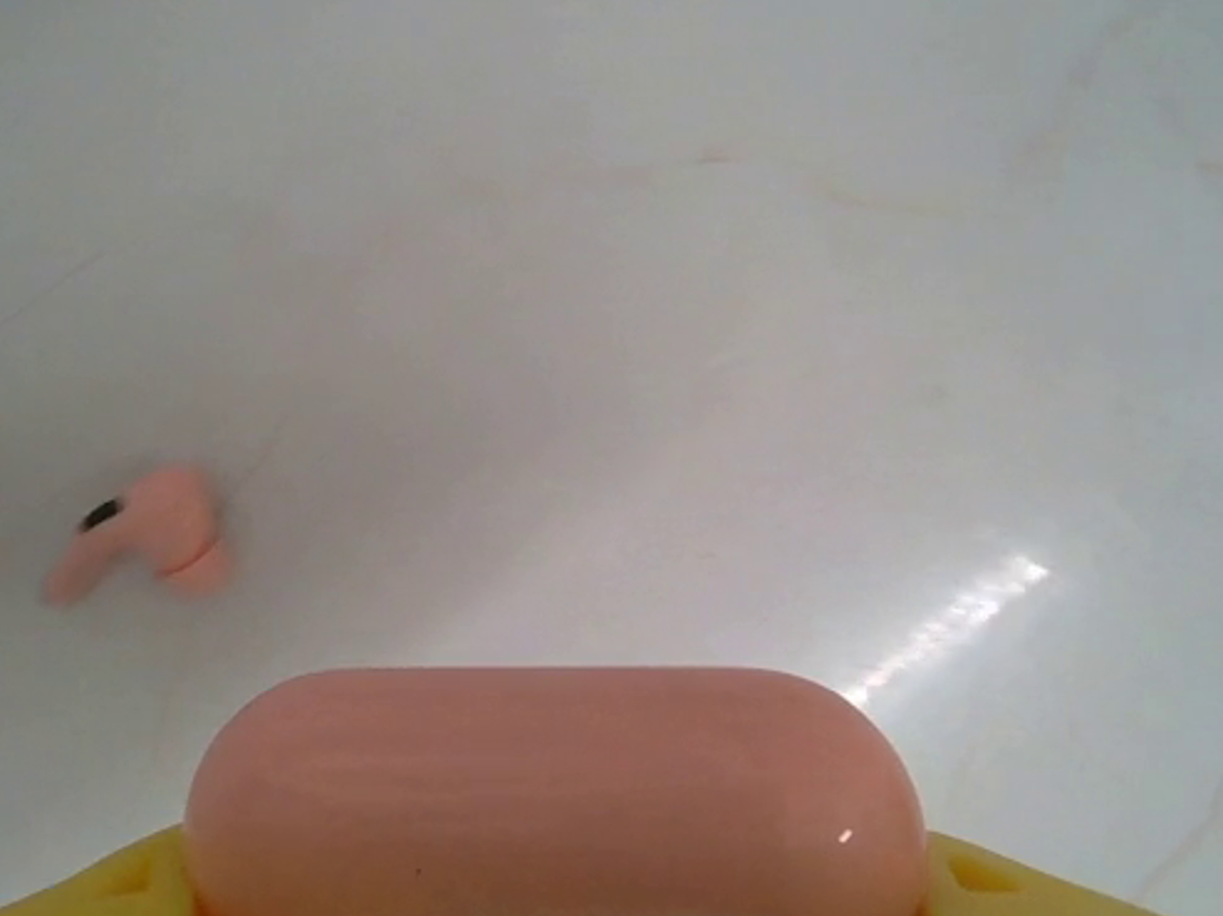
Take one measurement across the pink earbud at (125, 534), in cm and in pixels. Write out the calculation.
Real size ~ 2.3 cm
Opposite edges: (73, 538), (221, 527)
Size in pixels = sqrt((221 - 73)**2 + (538 - 527)**2) = 148 px
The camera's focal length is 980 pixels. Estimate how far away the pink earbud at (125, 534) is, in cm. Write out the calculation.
Distance from the camera = focal length * real size / size in pixels = 980 * 2.3 / 148 = 15.2 cm
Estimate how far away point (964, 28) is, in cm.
18.9
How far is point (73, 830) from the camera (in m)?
0.17
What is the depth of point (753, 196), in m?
0.18
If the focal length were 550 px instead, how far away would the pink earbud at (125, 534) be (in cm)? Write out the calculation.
Distance from the camera = focal length * real size / size in pixels = 550 * 2.3 / 148 = 8.5 cm
